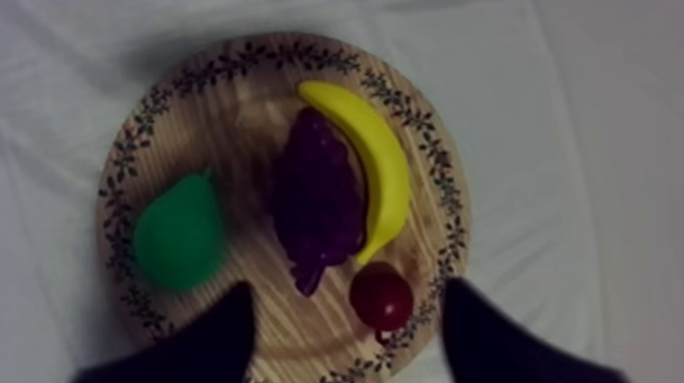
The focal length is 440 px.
- At what distance from the camera does the grapes at (317, 195) appear?
- about 294 mm
- Depth reading at the small red fruit at (381, 298)?
- about 323 mm
- Has the banana at (375, 162) got more than 800 mm of space between it and the camera?
- no
- does point (158, 80) exceed 700 mm in distance from the camera
- no
- Which is farther out, point (295, 30) or point (605, 260)?
- point (605, 260)
- If you measured from the camera, would point (134, 322) or point (626, 338) be closer?
- point (134, 322)
